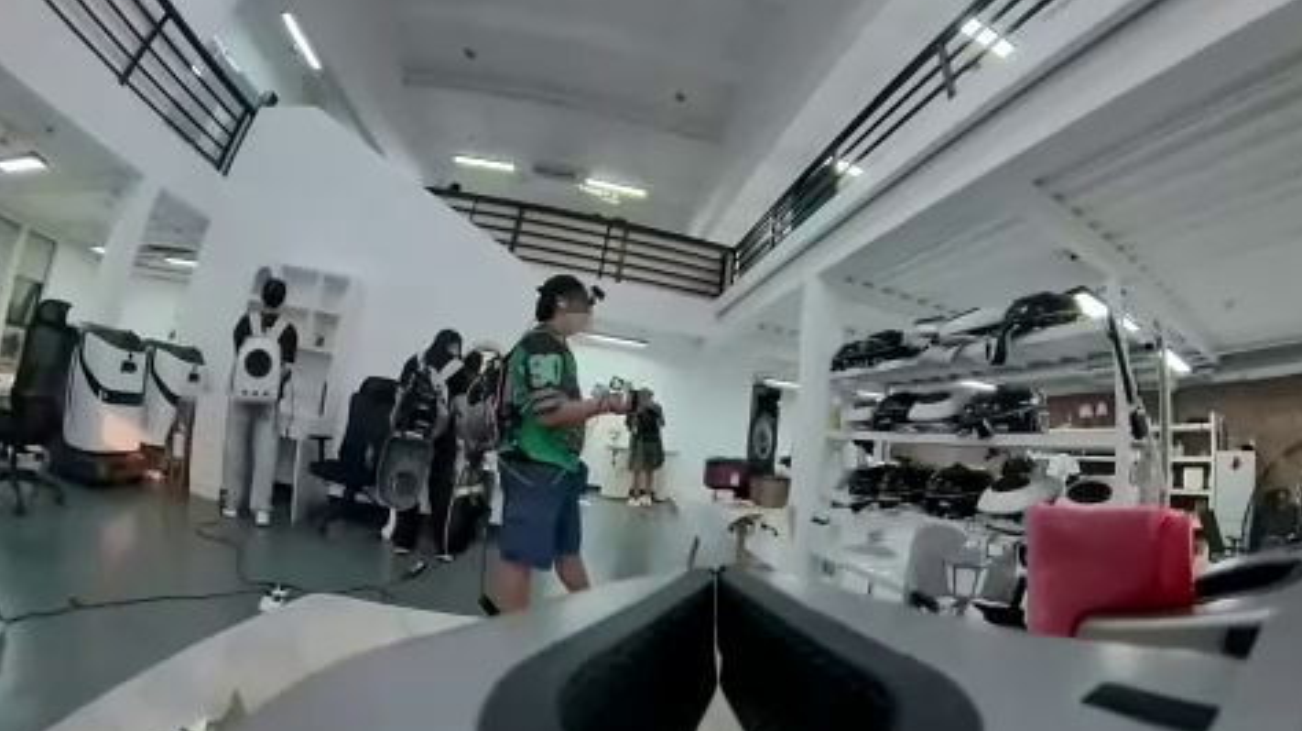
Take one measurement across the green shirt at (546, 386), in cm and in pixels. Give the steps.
True size ≈ 52.9 cm
Edge pixels: (540, 461), (551, 332)
Size in pixels = √((551 - 540)² + (461 - 332)²) = 129 px
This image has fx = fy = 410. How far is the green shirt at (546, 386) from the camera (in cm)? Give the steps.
Depth = focal length × true size / size in pixels = 410 × 52.9 / 129 = 168.1 cm
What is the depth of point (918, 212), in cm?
213.3
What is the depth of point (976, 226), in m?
2.30
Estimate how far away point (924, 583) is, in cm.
127.1
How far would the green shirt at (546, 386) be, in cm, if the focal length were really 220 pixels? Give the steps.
Depth = focal length × true size / size in pixels = 220 × 52.9 / 129 = 90.2 cm
